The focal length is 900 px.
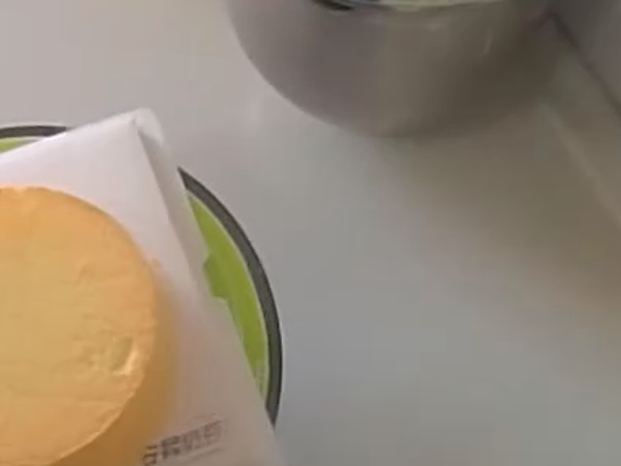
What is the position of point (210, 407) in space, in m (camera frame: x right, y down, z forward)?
(-0.053, 0.092, 0.461)

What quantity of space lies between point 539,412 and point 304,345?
0.19m

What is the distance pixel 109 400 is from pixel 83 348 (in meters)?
0.03

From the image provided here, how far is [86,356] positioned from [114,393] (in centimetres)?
2.2

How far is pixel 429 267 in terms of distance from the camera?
2.404ft

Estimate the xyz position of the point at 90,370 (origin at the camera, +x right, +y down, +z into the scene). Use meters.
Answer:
(-0.101, 0.063, 0.399)

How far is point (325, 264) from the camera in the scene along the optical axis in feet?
2.41

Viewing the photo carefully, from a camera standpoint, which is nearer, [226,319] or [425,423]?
[226,319]

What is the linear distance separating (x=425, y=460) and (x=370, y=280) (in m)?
0.15

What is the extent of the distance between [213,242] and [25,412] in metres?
0.16

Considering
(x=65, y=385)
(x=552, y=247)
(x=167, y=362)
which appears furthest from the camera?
(x=552, y=247)

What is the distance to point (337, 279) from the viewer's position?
0.74 m

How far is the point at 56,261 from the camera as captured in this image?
0.42 m

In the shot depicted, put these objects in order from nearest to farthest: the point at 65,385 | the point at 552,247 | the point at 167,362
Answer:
the point at 65,385 → the point at 167,362 → the point at 552,247

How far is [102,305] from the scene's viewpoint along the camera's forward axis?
1.345 ft

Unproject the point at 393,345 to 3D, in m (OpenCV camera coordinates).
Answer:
(0.067, 0.093, 0.737)

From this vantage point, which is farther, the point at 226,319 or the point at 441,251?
the point at 441,251

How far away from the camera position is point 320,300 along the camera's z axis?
735mm

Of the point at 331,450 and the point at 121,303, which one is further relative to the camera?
the point at 331,450

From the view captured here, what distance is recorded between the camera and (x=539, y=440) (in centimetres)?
71.2

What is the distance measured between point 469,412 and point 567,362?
0.09 m

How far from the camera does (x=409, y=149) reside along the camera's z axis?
0.71m

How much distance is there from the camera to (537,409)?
2.354 ft
